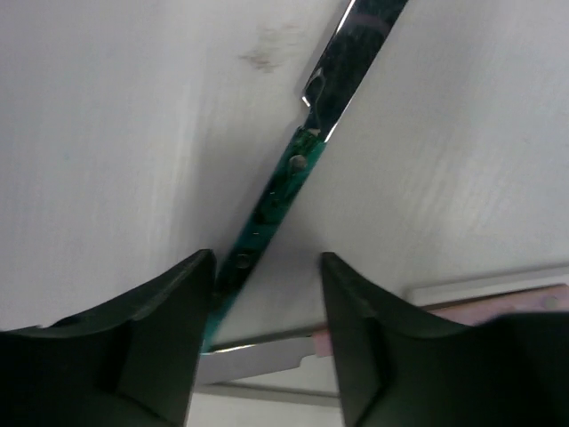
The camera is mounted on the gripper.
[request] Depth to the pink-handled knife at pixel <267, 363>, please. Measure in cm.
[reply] approximately 16.5cm
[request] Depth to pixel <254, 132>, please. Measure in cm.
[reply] approximately 13.2cm
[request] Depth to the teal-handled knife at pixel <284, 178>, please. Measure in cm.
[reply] approximately 13.4cm
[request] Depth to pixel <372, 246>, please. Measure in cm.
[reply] approximately 14.6cm
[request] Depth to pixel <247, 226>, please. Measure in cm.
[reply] approximately 14.0cm
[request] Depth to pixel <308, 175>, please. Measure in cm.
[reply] approximately 13.4cm
